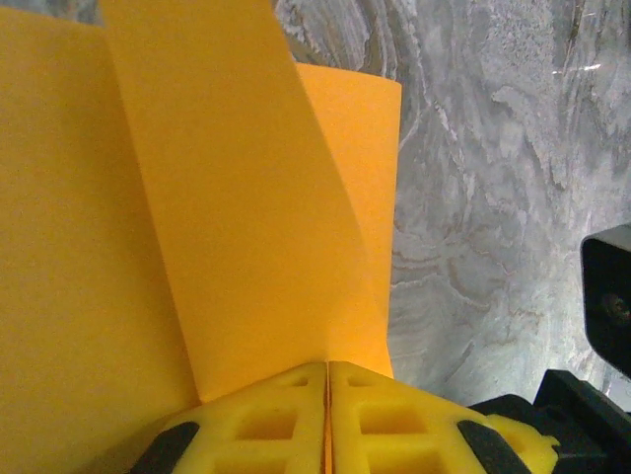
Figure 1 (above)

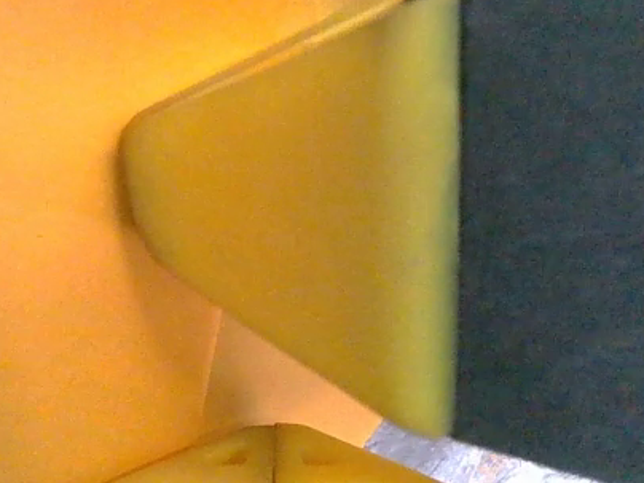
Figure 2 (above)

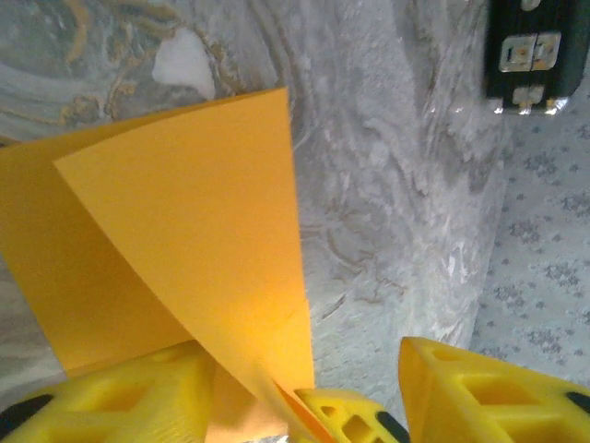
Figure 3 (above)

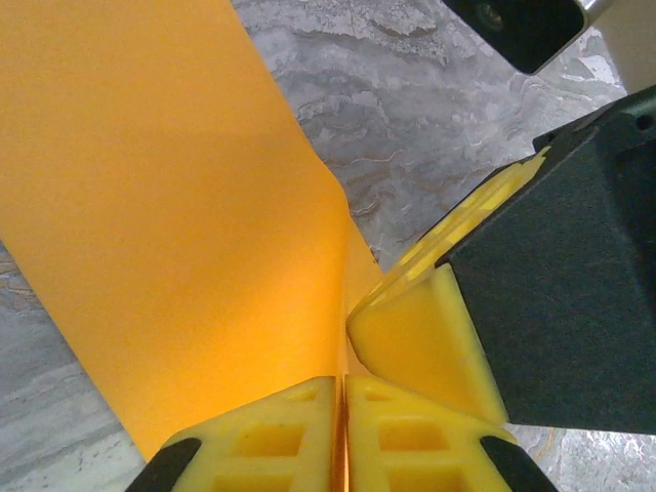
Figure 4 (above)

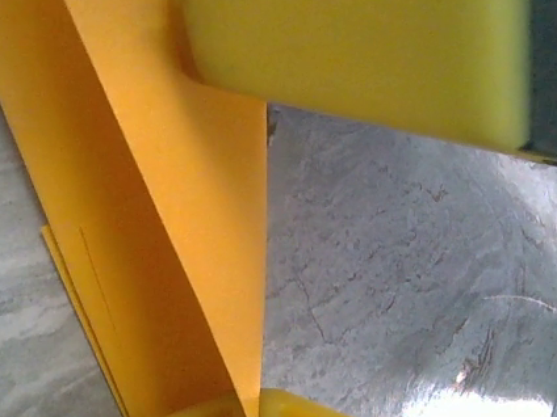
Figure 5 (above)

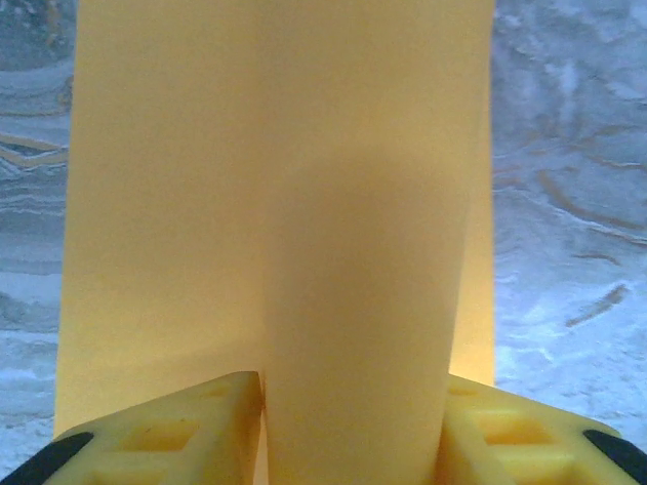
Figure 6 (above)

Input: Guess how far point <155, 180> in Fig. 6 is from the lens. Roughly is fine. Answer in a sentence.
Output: Point <155, 180> in Fig. 6 appears at a camera distance of 4 inches.
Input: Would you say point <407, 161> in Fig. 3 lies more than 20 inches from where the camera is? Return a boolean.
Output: false
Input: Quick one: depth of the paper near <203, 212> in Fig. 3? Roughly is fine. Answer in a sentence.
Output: The photo places the paper near <203, 212> in Fig. 3 at a depth of 4 inches.
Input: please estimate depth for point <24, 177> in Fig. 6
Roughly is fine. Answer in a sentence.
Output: Point <24, 177> in Fig. 6 sits 4 inches from the camera.
